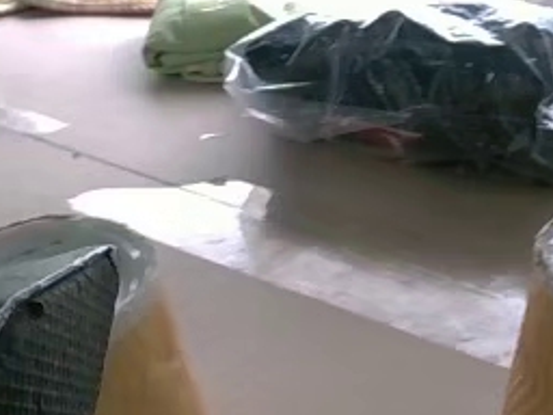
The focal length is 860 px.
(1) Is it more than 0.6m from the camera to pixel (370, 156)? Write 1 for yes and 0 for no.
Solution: 0
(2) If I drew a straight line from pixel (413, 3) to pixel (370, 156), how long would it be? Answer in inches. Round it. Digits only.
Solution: 3
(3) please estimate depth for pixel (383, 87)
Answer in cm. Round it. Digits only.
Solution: 37
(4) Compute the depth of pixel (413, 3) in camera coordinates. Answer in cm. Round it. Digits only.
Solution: 36
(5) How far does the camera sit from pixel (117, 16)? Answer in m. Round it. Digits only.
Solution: 0.62
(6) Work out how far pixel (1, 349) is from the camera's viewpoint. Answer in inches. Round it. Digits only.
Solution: 3
